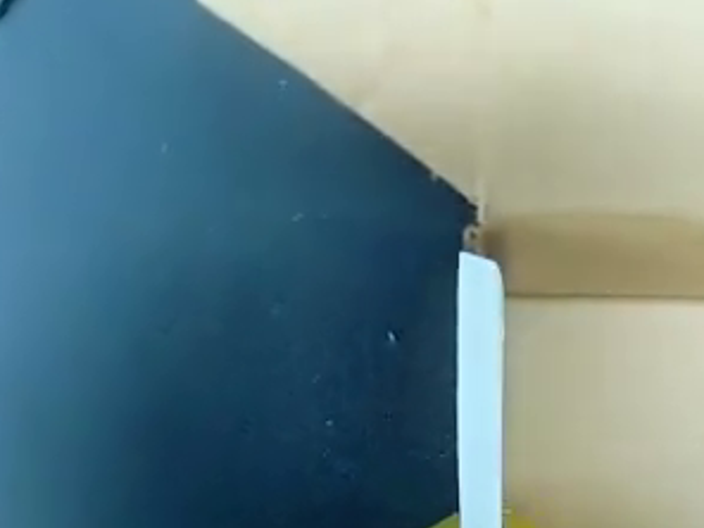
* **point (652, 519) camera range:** 87mm.
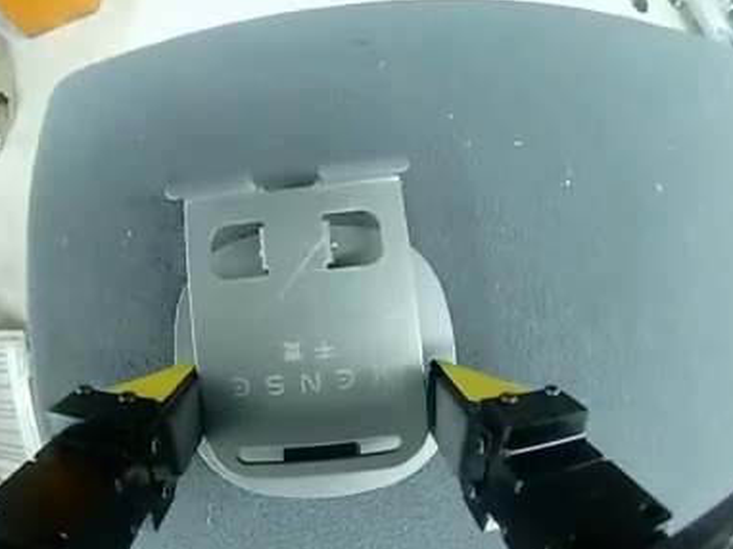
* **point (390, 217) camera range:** 104mm.
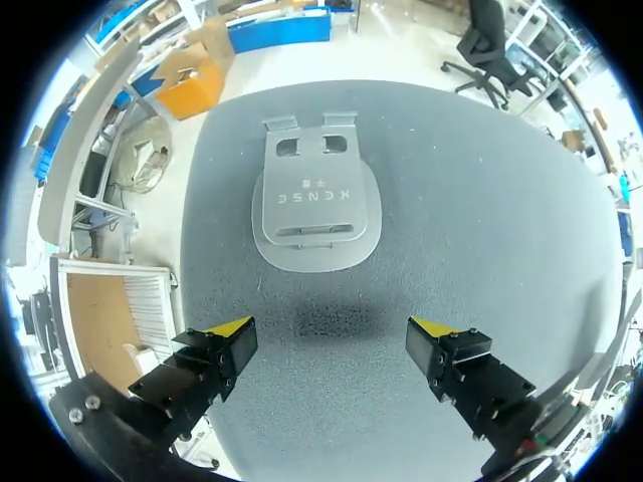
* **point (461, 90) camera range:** 1028mm.
